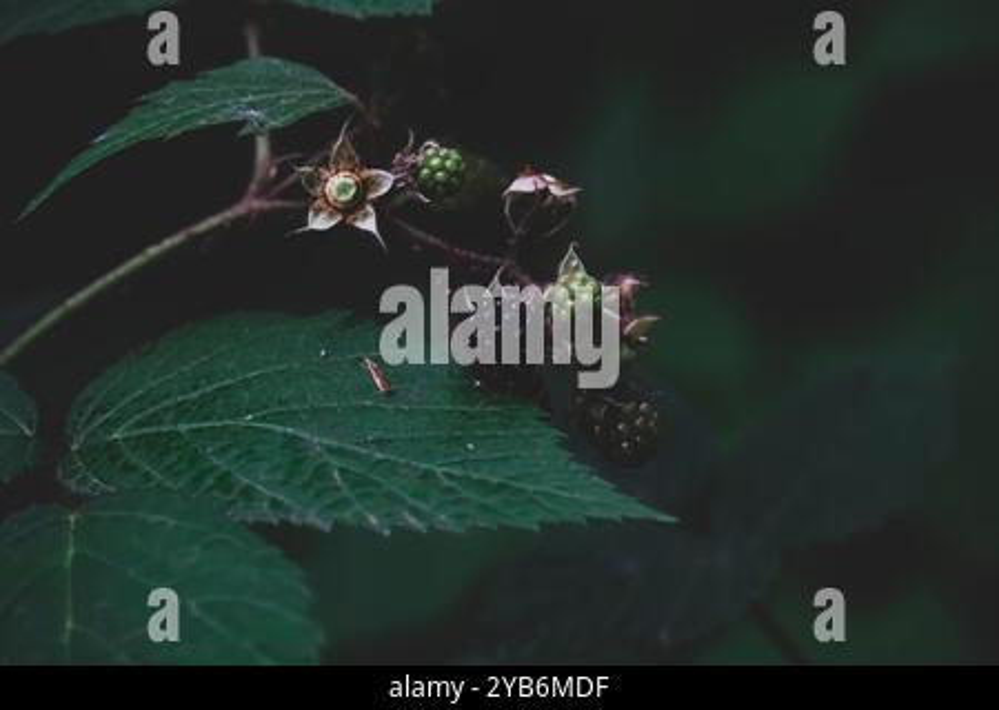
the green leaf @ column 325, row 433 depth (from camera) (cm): 25.3
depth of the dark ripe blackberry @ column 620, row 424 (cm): 25.7
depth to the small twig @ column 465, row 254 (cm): 26.3
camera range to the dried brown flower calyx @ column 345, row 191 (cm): 26.3
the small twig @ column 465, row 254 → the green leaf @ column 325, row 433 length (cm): 3.4
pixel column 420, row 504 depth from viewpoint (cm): 23.7
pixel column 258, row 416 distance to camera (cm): 25.8
